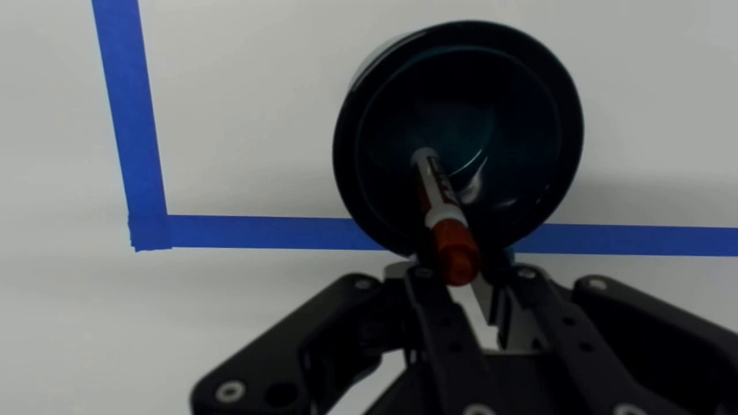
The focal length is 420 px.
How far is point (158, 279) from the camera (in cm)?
29.5
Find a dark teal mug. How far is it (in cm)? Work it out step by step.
Pixel: (572, 132)
Endpoints: (333, 146), (583, 126)
Apparent size = √((583 − 333)² + (146 − 126)²) = 251 px
Physical size ≈ 10.2 cm
Distance = focal length × physical size ÷ apparent size = 420 × 10.2 ÷ 251 = 17.1 cm
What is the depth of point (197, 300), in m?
0.303
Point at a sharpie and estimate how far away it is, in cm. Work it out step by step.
Pixel: (441, 198)
Endpoints: (424, 223), (461, 210)
Apparent size = √((461 − 424)² + (223 − 210)²) = 39 px
Physical size ≈ 1.6 cm
Distance = focal length × physical size ÷ apparent size = 420 × 1.6 ÷ 39 = 17.2 cm
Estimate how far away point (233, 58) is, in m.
0.239
